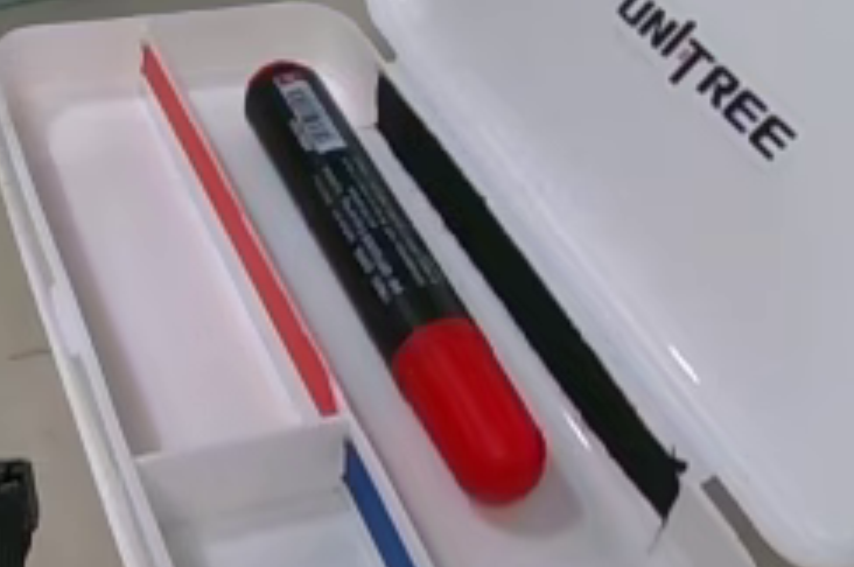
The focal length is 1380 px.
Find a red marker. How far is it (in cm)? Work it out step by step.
Pixel: (439, 358)
Endpoints: (357, 305), (432, 260)
Apparent size = sqrt((432 - 357)^2 + (305 - 260)^2) = 87 px
Actual size ≈ 1.6 cm
Depth = focal length * actual size / apparent size = 1380 * 1.6 / 87 = 25.4 cm
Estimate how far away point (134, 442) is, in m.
0.236
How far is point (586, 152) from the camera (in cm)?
26.8
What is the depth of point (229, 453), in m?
0.217
